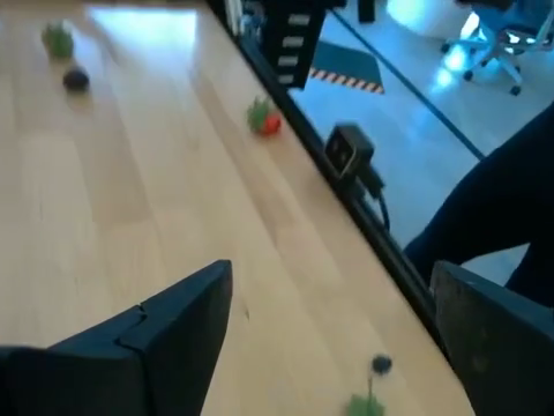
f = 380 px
Query: Estimate the depth separation of the surface at 417,17 relative to the surface at 39,237. Use mm.
Result: roughly 2654 mm
Query: Estimate the depth separation of the surface at 451,94 relative to the surface at 158,392. Use mm.
Result: roughly 2273 mm
Query: Estimate the depth separation of the surface at 528,286 relative to the surface at 128,240. Use mm.
Result: roughly 300 mm
